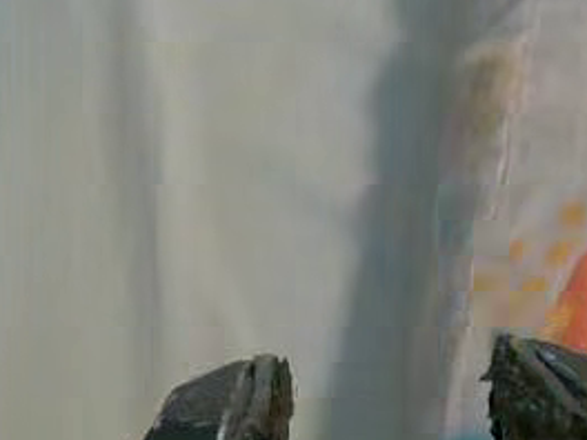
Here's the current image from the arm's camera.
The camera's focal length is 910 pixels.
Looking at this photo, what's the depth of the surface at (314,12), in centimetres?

55 cm

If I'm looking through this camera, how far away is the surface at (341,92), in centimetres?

51 cm

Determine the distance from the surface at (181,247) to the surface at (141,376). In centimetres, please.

7 cm

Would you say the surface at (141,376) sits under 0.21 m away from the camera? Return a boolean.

false

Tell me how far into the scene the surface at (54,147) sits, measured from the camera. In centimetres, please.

54 cm

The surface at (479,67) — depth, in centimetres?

34 cm

